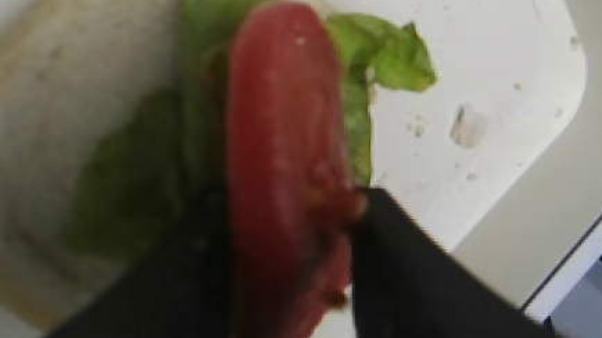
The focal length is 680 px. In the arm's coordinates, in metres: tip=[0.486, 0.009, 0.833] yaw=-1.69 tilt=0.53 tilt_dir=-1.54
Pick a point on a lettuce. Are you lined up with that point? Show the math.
Lettuce: pixel (157, 182)
Where the gripper would land: (200, 156)
Error right in the image: about -0.016 m
Error up in the image: about 0.004 m
Image right, in the arm's axes = (cos(yaw), sin(yaw)) = (cos(-1.69), sin(-1.69)) = (-0.119, -0.993)
Image up, in the arm's axes = (-sin(yaw), cos(yaw)) = (0.993, -0.119)
Move = error right * image right + error up * image up = -0.016 * (-0.119, -0.993) + 0.004 * (0.993, -0.119) = (0.006, 0.015) m
Goal = tip + move = (0.486, 0.009) + (0.006, 0.015) = (0.492, 0.024) m
Length of the move = sqrt(0.006^2 + 0.015^2) = 0.016 m
Lined up (within 0.02 m)? 0.016 < 0.02, so yes
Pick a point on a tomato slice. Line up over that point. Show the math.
Tomato slice: pixel (286, 182)
Where the gripper would land: (200, 156)
Error right in the image: about -0.010 m (measured parallel to the ground, though from here the point appears right of the landing spot)
Error up in the image: about 0.019 m (measured parallel to the ground, though from here the point appears below the landing spot)
Image right, in the arm's axes = (cos(yaw), sin(yaw)) = (cos(-1.69), sin(-1.69)) = (-0.119, -0.993)
Image up, in the arm's axes = (-sin(yaw), cos(yaw)) = (0.993, -0.119)
Move = error right * image right + error up * image up = -0.010 * (-0.119, -0.993) + 0.019 * (0.993, -0.119) = (0.020, 0.008) m
Goal = tip + move = (0.486, 0.009) + (0.020, 0.008) = (0.506, 0.017) m
Length of the move = sqrt(0.020^2 + 0.008^2) = 0.022 m
Lined up before moving (within 0.02 m)? 0.022 >= 0.02, so no
